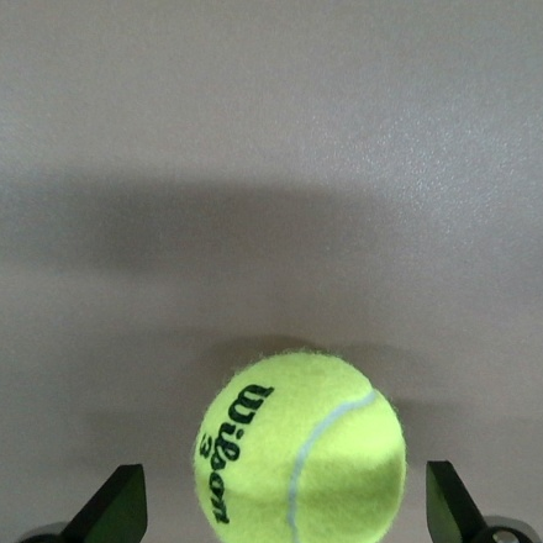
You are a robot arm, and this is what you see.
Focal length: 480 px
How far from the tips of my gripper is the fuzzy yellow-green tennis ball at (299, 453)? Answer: About 4.1 centimeters straight-line.
